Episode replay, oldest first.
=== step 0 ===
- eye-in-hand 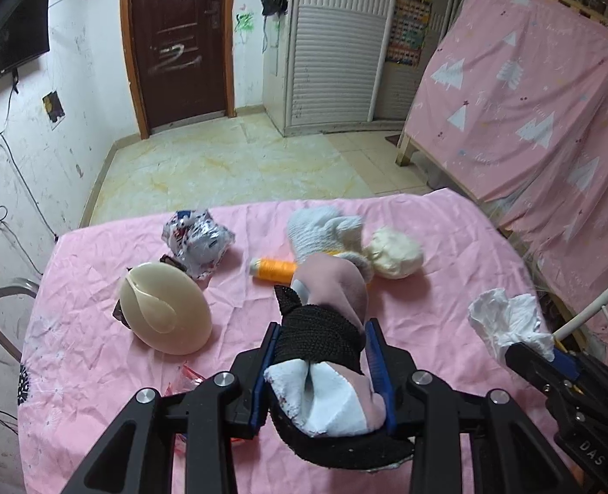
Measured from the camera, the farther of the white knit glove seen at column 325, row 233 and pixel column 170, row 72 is pixel column 170, row 72.
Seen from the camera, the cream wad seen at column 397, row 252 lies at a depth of twenty-one centimetres.
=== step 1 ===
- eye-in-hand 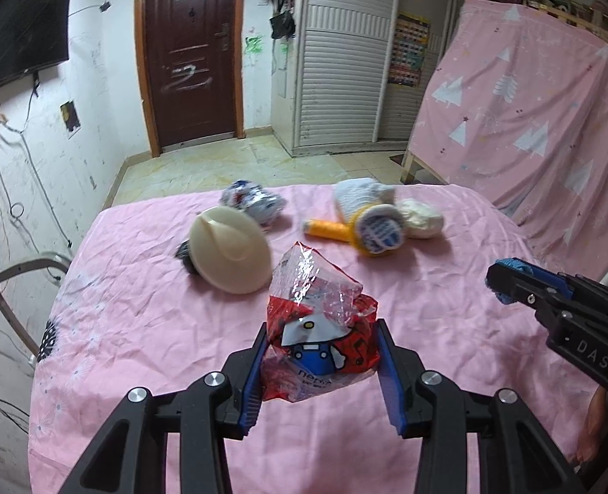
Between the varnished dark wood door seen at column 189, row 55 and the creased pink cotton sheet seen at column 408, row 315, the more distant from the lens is the varnished dark wood door.
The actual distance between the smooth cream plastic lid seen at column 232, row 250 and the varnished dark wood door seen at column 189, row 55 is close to two hundred thirty-nine centimetres.
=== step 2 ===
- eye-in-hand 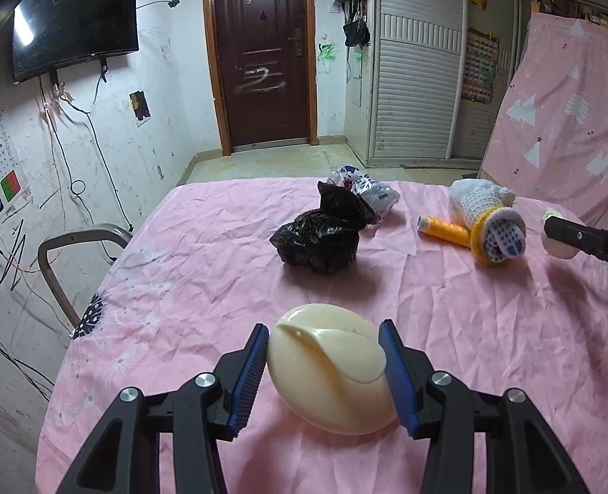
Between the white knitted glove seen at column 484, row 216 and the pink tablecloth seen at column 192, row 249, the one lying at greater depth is the pink tablecloth.
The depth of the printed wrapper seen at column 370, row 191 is twenty-three centimetres.
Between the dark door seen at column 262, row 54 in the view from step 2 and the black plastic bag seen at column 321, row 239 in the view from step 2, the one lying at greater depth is the dark door.
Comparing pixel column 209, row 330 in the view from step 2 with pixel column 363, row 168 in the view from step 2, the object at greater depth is pixel column 363, row 168 in the view from step 2.
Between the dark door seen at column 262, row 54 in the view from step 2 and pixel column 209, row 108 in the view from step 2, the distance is sixty-six centimetres.
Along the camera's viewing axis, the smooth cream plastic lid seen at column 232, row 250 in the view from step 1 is nineteen centimetres out.
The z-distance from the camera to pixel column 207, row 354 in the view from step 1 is seventeen centimetres.
